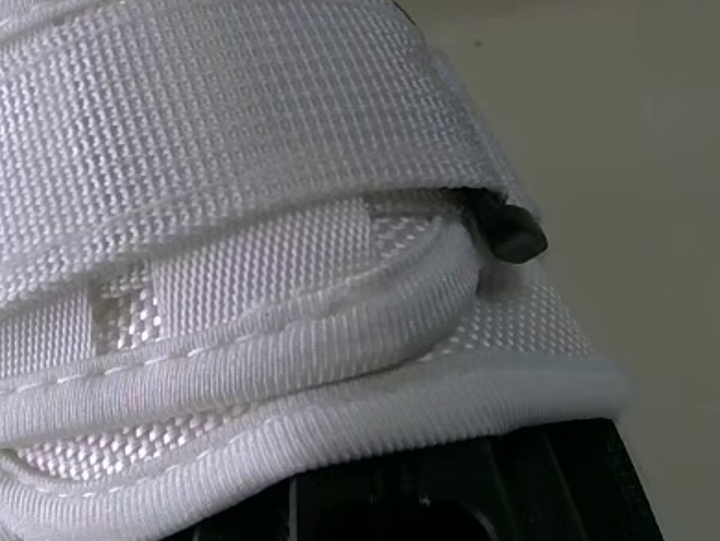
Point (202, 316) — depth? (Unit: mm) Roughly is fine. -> 58 millimetres.
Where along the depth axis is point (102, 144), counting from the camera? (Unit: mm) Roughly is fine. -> 59 millimetres.
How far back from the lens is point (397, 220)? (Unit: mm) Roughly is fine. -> 62 millimetres.
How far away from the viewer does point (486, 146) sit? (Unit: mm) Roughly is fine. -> 70 millimetres.
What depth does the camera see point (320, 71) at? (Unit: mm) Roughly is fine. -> 64 millimetres.
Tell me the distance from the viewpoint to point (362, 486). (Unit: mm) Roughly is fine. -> 58 millimetres.
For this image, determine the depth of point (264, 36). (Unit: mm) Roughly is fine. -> 63 millimetres.
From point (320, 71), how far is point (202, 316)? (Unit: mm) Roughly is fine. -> 24 millimetres.
